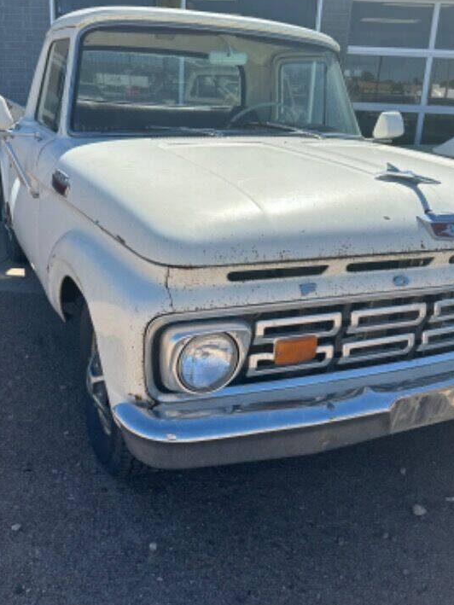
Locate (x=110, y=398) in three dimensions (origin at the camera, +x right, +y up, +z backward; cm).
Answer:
(-42, -35, -224)

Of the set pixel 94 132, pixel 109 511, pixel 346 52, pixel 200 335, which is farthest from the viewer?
pixel 346 52

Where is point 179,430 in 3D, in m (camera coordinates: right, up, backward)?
(-0.15, -0.41, -2.02)

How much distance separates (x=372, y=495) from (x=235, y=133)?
202cm

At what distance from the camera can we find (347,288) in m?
2.16

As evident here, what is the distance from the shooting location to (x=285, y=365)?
2211mm

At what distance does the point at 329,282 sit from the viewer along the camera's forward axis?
214 cm

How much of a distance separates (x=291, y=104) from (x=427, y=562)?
102 inches

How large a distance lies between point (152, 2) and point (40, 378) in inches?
233

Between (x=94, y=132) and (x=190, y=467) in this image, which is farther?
(x=94, y=132)

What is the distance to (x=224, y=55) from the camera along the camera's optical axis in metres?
3.59

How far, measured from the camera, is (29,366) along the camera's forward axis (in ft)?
12.9

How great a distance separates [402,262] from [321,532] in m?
1.23

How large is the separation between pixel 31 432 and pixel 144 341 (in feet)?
5.07

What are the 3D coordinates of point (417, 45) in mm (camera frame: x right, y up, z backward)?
(2492, 3359, -8023)

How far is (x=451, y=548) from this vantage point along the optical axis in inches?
104

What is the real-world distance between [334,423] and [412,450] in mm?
1300

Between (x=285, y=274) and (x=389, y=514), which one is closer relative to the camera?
(x=285, y=274)

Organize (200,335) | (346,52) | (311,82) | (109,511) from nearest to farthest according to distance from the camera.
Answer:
(200,335) → (109,511) → (311,82) → (346,52)

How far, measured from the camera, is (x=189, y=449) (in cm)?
206

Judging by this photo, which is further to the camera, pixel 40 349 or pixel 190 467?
pixel 40 349

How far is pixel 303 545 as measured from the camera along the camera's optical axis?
2619 mm

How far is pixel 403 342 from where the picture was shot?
2415mm
